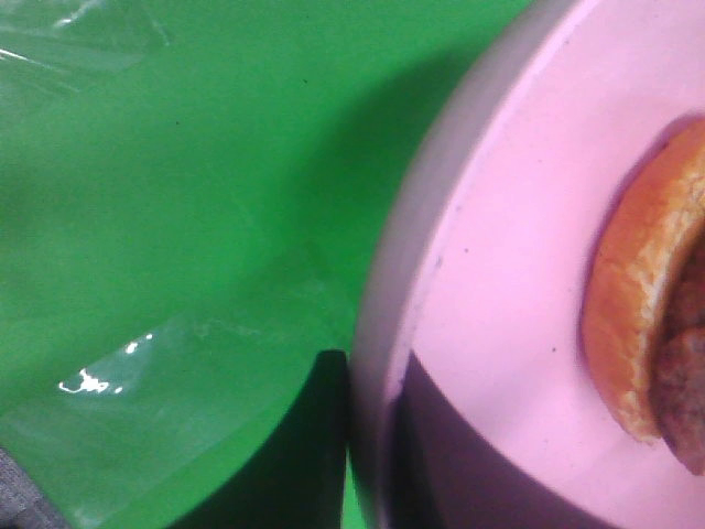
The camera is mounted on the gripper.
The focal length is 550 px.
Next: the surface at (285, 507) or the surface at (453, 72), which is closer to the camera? the surface at (285, 507)
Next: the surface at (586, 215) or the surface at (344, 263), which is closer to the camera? the surface at (586, 215)
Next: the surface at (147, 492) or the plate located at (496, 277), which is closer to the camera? the plate located at (496, 277)
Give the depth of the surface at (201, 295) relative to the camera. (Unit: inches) roughly 8.0 inches
